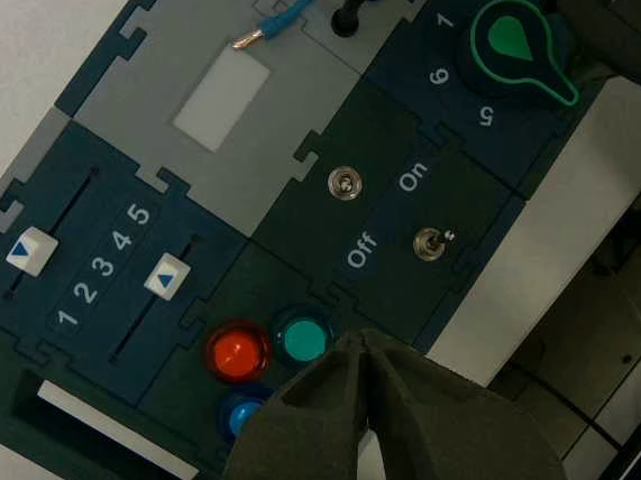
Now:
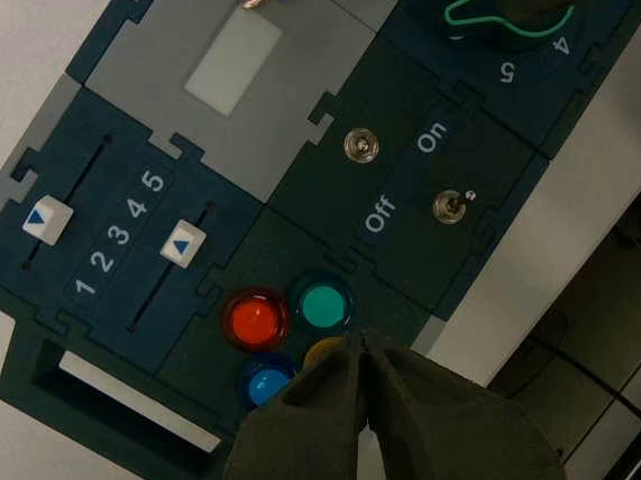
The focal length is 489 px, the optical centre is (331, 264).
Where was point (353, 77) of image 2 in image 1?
[338, 117]
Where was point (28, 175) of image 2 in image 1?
[13, 206]
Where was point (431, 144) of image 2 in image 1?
[413, 183]
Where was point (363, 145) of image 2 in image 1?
[347, 184]
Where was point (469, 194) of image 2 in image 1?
[449, 234]
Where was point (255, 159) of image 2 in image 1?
[240, 195]
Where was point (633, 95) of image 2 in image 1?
[607, 135]
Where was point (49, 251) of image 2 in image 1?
[32, 282]
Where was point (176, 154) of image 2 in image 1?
[163, 188]
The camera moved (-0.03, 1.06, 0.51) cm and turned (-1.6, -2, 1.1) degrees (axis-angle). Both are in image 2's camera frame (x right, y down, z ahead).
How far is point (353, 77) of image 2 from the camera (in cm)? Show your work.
Match in image 1: (338, 117)
Lens distortion: small
Without the rotation = (338, 117) rotated by (1.6, 2, -1.1) degrees = (352, 102)
Parallax in y = 102 − 77 = 25 px
Pixels from centre = 102 − 264 = -162 px
Depth = (focal length × move down − pixels from centre × move ahead) / parallax = (489 × 1.06 − (-162) × 0.51) / 25 = (518.34 − (-82.62)) / 25 = 600.96 / 25 = 24.0 cm
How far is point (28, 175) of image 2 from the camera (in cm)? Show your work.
Match in image 1: (13, 206)
Lens distortion: small
Without the rotation = (13, 206) rotated by (1.6, 2, -1.1) degrees = (35, 199)
Parallax in y = 199 − 175 = 24 px
Pixels from centre = 199 − 264 = -65 px
Depth = (focal length × move down − pixels from centre × move ahead) / parallax = (489 × 1.06 − (-65) × 0.51) / 24 = (518.34 − (-33.15)) / 24 = 551.49 / 24 = 23.0 cm
